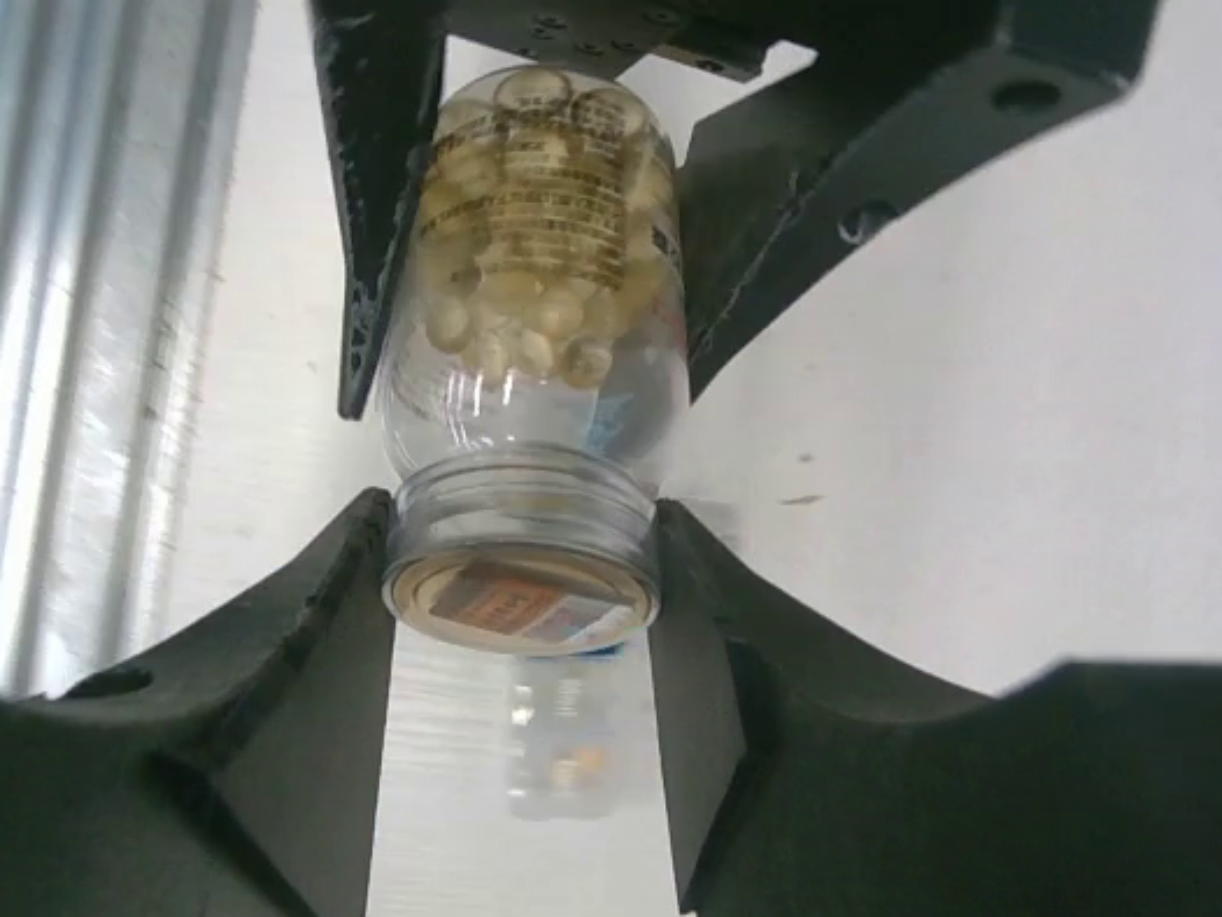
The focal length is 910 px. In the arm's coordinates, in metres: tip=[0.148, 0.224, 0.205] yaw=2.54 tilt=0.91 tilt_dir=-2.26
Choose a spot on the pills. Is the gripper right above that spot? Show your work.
Pills: at (536, 289)
Where the gripper would land: (525, 516)
Offset right in the picture ≈ -0.001 m
Offset up in the picture ≈ 0.035 m
Picture right, in the arm's axes = (cos(yaw), sin(yaw)) = (cos(2.54), sin(2.54)) = (-0.824, 0.566)
Picture up, in the arm's axes = (-sin(yaw), cos(yaw)) = (-0.566, -0.824)
Move = offset right · picture right + offset up · picture up = -0.001 · (-0.824, 0.566) + 0.035 · (-0.566, -0.824) = (-0.019, -0.029) m
Goal = tip + move = (0.148, 0.224) + (-0.019, -0.029) = (0.129, 0.195) m
Length of the move = √((-0.019)² + (-0.029)²) = 0.035 m
Lined up (within 0.02 m)? 0.035 ≥ 0.02, so no
